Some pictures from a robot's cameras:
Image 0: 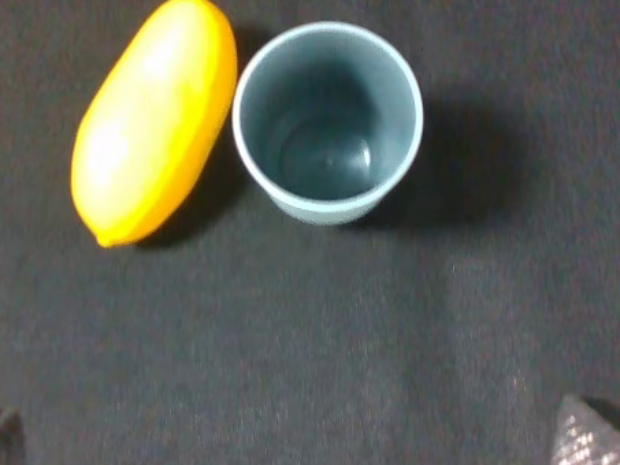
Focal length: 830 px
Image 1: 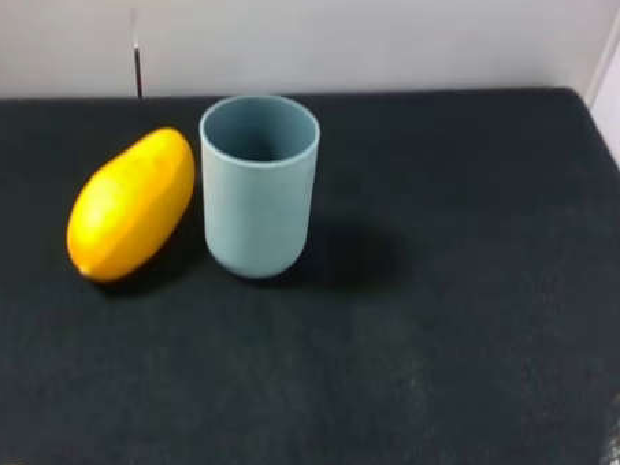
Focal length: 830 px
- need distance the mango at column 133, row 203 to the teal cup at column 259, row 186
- 3.5 inches
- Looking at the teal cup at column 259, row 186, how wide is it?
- 2.6 inches
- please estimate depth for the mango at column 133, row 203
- 20.4 inches
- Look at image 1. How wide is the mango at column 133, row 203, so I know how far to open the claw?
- 2.4 inches
